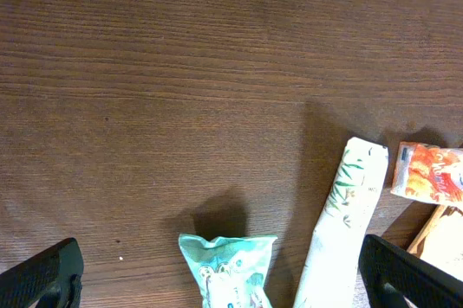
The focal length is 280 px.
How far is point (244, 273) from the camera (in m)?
0.235
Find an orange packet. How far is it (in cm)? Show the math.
Pixel: (444, 176)
Opposite edges: (440, 203), (448, 148)
Apparent size = √((448 - 440)² + (203 - 148)²) = 56 px
Actual size ≈ 5.2 cm
Distance = focal length · actual size / apparent size = 280 · 5.2 / 56 = 26.0 cm
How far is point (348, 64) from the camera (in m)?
0.254
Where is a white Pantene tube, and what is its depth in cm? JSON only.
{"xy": [329, 277], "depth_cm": 25.1}
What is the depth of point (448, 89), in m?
0.277
